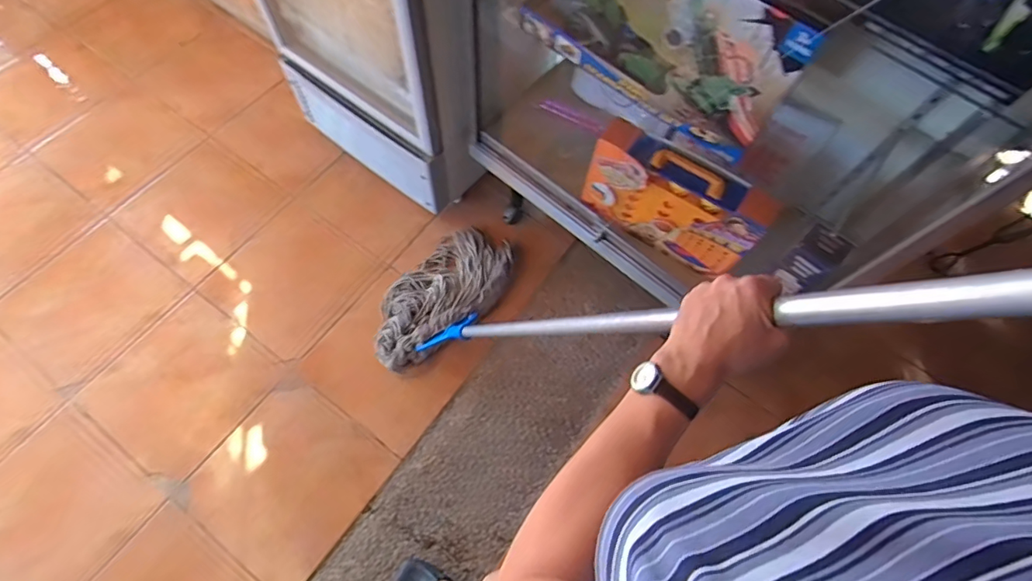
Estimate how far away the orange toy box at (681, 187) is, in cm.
107.4
